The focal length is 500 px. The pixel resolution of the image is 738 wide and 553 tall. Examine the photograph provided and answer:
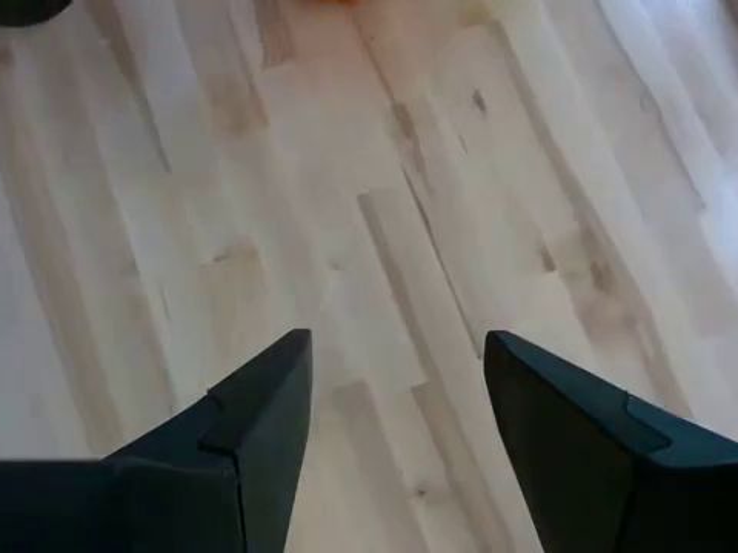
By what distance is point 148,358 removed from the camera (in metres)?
0.37

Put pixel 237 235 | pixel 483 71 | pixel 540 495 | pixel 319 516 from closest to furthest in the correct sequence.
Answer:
pixel 540 495, pixel 319 516, pixel 237 235, pixel 483 71

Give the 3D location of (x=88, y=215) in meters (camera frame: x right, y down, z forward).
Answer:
(-0.218, -0.047, 0.385)

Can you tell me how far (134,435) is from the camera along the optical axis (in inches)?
14.25

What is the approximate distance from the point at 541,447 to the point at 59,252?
401 mm

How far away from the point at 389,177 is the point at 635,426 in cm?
35.6

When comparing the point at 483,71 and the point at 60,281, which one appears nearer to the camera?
the point at 60,281

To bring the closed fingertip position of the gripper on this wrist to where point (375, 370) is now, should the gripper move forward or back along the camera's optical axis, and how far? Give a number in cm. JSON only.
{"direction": "forward", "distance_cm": 27.2}

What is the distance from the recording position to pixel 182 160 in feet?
1.30

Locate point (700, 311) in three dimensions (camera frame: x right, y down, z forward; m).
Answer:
(0.270, 0.028, 0.406)

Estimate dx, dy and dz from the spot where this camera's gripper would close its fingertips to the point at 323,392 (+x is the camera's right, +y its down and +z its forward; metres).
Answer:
(-0.044, 0.069, 0.267)

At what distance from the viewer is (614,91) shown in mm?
433

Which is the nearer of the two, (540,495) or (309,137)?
(540,495)

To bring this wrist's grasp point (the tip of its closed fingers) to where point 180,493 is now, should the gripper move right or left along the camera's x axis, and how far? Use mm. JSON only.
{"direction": "left", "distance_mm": 28}

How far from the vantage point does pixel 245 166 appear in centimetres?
40.0

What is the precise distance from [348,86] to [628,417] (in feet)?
1.30

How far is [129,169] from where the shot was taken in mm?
393

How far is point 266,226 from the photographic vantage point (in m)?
0.39

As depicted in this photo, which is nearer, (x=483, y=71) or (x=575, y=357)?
(x=575, y=357)

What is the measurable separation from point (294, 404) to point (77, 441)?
35.0cm

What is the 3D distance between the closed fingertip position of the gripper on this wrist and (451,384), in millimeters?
287

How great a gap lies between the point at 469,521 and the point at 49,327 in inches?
13.53

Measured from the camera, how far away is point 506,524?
0.37 meters

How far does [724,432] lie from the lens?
392mm

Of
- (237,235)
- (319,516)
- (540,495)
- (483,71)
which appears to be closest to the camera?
(540,495)

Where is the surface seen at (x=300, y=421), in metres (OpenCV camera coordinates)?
(-0.013, 0.027, 0.094)

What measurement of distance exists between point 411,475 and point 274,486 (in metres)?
0.32
